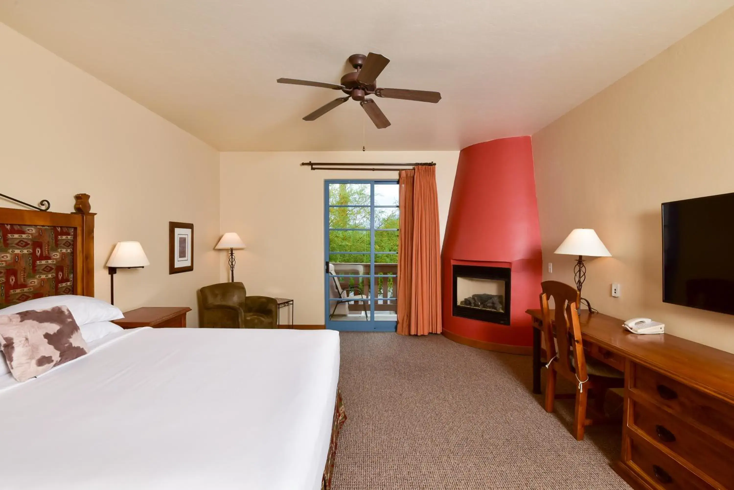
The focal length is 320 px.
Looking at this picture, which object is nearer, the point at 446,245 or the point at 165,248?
the point at 165,248

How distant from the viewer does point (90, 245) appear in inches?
96.3

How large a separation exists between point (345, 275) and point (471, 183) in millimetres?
2140

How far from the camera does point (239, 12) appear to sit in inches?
69.8

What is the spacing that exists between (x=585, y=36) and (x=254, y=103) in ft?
8.47

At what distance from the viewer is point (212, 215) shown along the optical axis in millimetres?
4363

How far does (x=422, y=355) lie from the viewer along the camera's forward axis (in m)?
3.65

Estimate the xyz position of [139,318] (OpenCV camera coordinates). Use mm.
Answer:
(-1788, 581, 2502)

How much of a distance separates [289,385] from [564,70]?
2799 mm

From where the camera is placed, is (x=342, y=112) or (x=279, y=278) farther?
(x=279, y=278)

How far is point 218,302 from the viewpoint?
3.82m

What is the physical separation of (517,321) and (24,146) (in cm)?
455

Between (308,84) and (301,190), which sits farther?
(301,190)

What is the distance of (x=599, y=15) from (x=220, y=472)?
8.93ft

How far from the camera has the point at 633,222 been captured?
7.79 ft

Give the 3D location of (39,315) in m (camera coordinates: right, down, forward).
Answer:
(-1.70, 0.37, 1.65)

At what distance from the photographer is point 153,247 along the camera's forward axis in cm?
323

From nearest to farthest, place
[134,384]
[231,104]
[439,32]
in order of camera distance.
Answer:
[134,384] < [439,32] < [231,104]

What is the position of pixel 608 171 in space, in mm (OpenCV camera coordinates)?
(1972, -597, 2598)

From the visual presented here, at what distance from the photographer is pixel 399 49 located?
2.11m

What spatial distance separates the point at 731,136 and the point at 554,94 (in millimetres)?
1276

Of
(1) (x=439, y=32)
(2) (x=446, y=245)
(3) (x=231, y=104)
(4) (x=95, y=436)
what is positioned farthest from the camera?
(2) (x=446, y=245)

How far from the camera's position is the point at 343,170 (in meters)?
4.53
